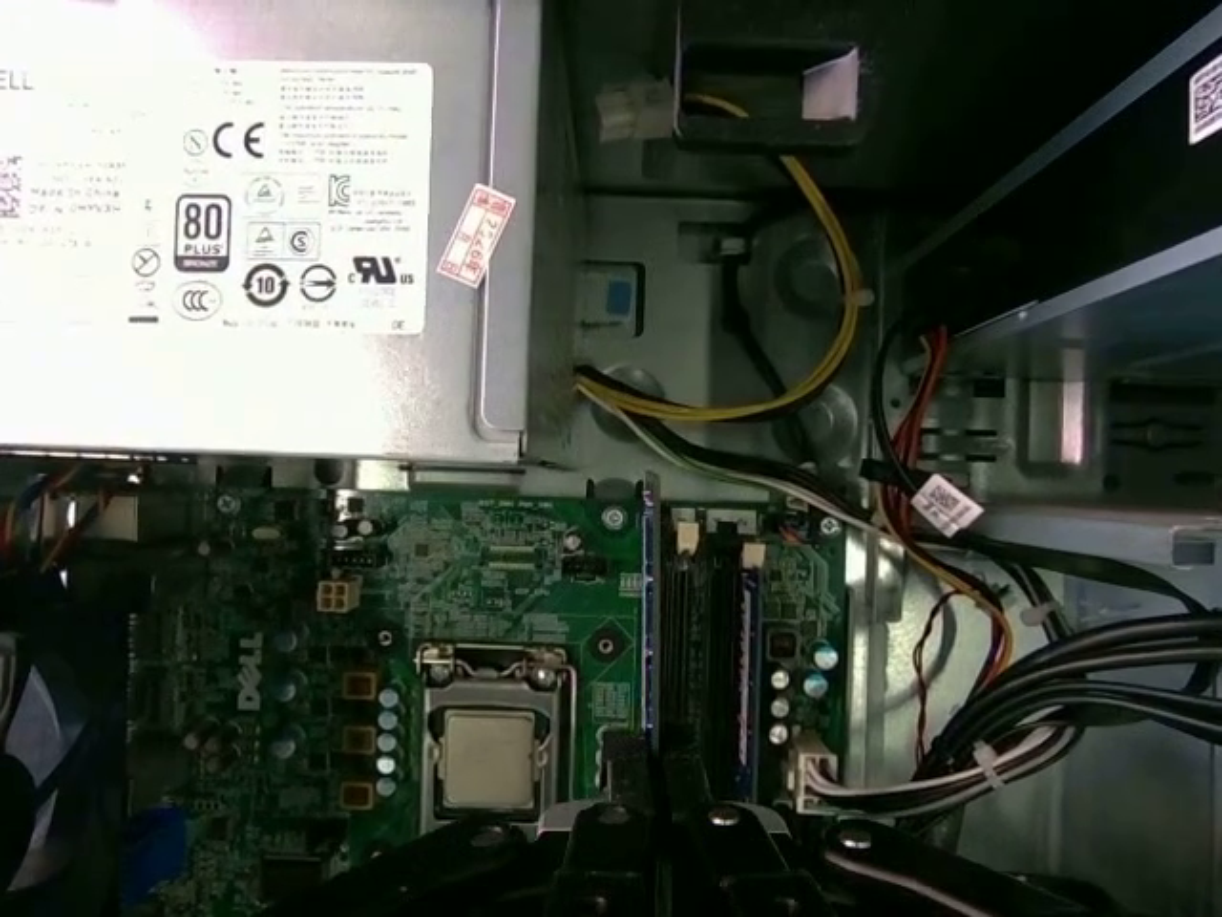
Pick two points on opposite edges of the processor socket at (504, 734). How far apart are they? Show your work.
True size: about 4.9 cm
Edge pixels: (424, 737), (573, 733)
Size in the image = sqrt((573 - 424)^2 + (737 - 733)^2) = 149 px
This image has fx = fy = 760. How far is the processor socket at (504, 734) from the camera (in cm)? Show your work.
Distance from the camera = focal length * true size / size in the image = 760 * 4.9 / 149 = 25.0 cm
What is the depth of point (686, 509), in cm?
25.6
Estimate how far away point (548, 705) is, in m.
0.25
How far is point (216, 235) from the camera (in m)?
0.12
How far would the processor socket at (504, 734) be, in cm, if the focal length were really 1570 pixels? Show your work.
Distance from the camera = focal length * true size / size in the image = 1570 * 4.9 / 149 = 51.6 cm
